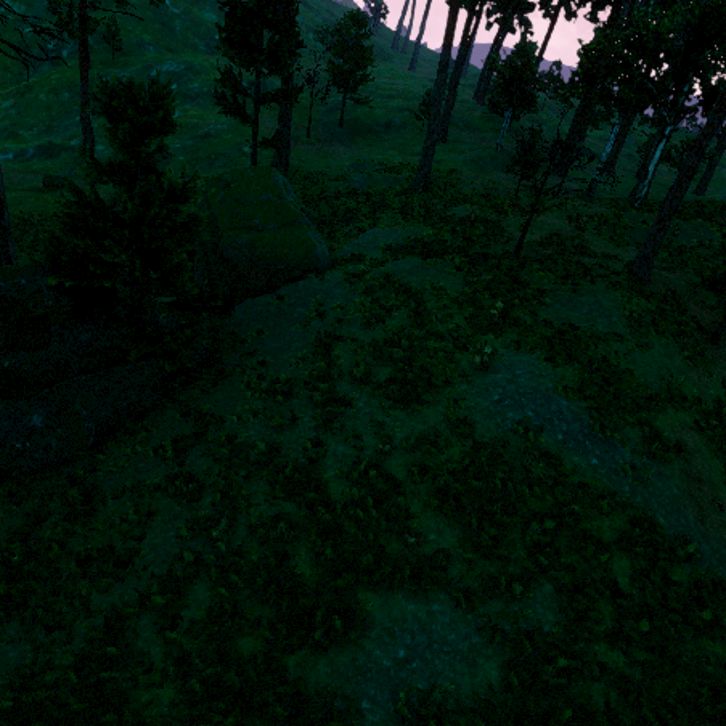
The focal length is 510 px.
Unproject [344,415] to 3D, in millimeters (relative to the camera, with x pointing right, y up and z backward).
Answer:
(-421, -1338, -13178)

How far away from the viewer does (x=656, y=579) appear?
32.1 feet

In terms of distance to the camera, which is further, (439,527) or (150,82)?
(150,82)

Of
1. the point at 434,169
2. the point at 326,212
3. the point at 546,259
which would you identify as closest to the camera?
the point at 546,259

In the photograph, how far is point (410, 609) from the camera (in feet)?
31.2

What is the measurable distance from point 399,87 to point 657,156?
43533 mm

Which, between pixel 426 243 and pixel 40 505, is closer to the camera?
pixel 40 505

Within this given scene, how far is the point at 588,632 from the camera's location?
9006 mm

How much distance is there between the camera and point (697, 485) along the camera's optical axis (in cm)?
1152

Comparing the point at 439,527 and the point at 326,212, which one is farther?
the point at 326,212

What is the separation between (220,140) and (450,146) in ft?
62.5

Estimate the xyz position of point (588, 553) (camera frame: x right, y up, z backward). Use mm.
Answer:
(4596, -3865, -9955)

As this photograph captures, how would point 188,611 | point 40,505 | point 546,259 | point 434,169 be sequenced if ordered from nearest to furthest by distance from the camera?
1. point 188,611
2. point 40,505
3. point 546,259
4. point 434,169

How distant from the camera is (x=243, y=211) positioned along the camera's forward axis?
22388 mm

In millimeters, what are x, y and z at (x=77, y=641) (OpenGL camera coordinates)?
(-5155, -5101, -9826)

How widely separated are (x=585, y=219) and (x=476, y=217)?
16.9ft

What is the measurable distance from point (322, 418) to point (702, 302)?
16192 millimetres

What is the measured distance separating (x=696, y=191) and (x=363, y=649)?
5416 centimetres

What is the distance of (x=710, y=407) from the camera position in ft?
44.1

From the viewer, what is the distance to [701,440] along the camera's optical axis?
494 inches

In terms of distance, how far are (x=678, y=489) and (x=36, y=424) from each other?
16489 mm

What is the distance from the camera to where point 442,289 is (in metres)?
17.8

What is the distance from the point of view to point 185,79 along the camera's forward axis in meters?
49.8
